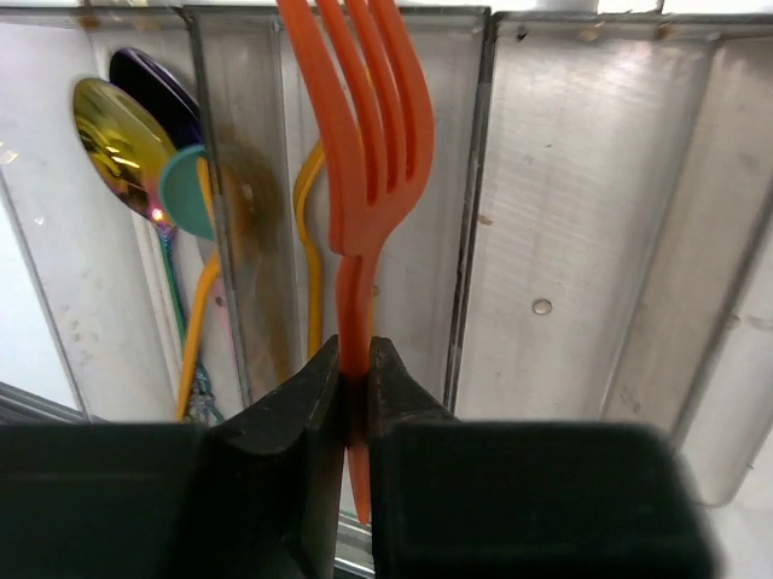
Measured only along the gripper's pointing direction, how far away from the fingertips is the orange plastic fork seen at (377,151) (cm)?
1.5 cm
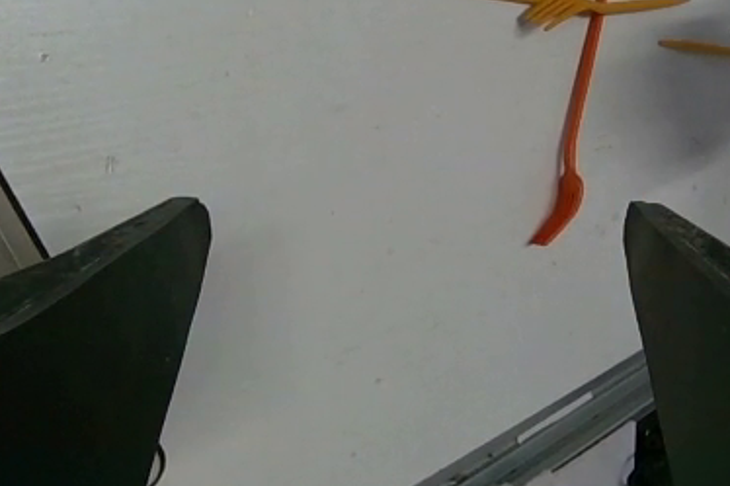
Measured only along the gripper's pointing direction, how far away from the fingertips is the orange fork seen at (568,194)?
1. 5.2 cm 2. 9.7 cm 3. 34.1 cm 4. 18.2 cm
4.
